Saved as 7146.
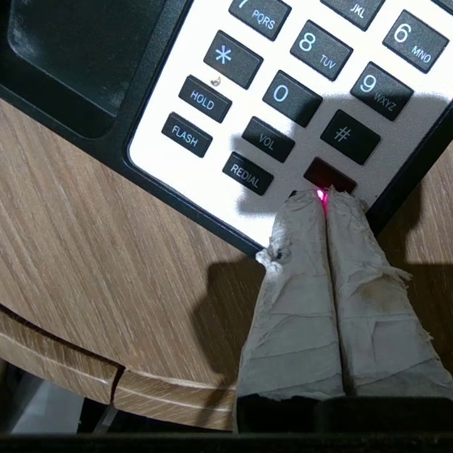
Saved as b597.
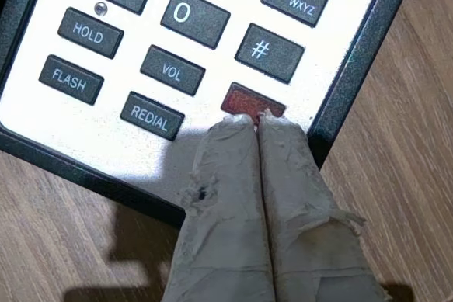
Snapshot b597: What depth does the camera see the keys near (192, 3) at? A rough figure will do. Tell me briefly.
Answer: 122 mm from the camera.
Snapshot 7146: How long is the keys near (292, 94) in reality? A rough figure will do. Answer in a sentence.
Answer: I make the keys near (292, 94) about 15 mm.
